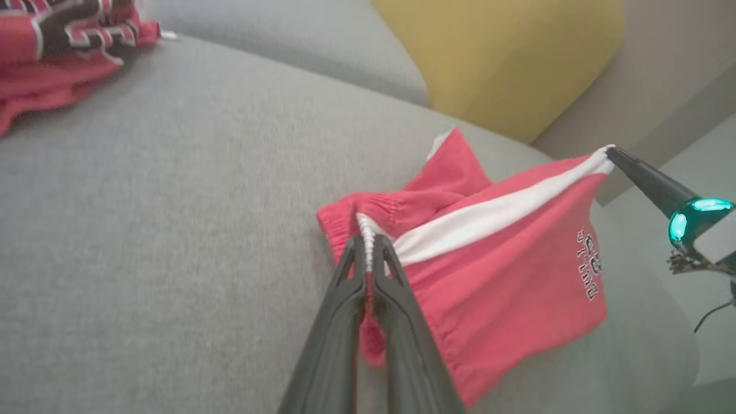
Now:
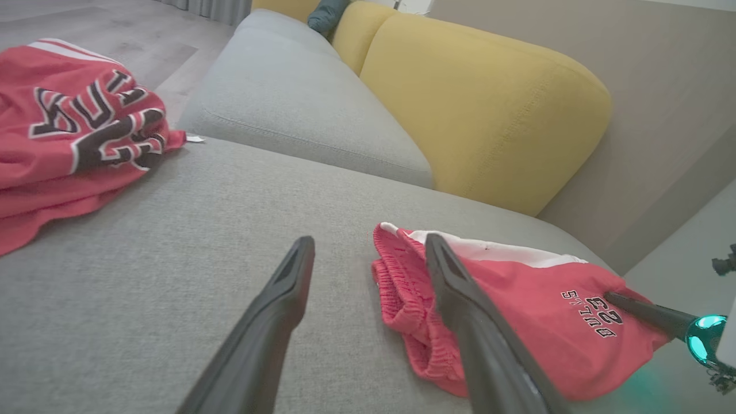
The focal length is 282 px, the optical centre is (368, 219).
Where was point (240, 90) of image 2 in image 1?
out of view
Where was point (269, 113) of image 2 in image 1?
[250, 12]
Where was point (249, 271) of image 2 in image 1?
[245, 172]
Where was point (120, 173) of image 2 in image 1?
[92, 64]
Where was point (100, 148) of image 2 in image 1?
[66, 30]
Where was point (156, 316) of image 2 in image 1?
[154, 210]
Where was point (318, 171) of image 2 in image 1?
[309, 78]
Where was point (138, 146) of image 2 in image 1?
[108, 33]
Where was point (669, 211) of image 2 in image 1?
[660, 144]
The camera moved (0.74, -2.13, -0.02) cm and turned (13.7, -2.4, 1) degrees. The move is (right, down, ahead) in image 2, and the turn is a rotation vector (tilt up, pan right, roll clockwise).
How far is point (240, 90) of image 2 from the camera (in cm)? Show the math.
Same point in image 1: out of view, so can't triangulate
Estimated depth ≈ 55.7 cm
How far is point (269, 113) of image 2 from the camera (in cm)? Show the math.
Same point in image 1: (250, 12)
Lens distortion: small
With the camera's turn undone = (250, 12) rotated by (-13.7, 2.4, -1) degrees = (275, 106)
Parallax in y = 106 - 113 = -7 px, too small to triangulate
Estimated depth ≈ 53.8 cm
